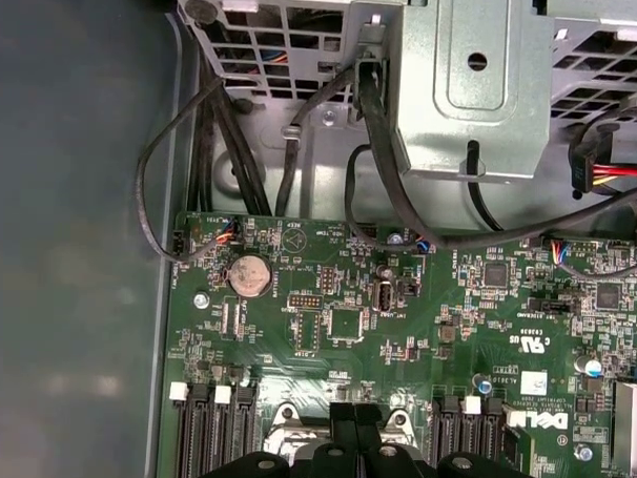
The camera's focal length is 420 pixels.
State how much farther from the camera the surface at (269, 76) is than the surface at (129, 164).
Around 30 millimetres
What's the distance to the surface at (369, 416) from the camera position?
Around 133 millimetres
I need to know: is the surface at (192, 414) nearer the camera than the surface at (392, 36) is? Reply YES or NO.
NO
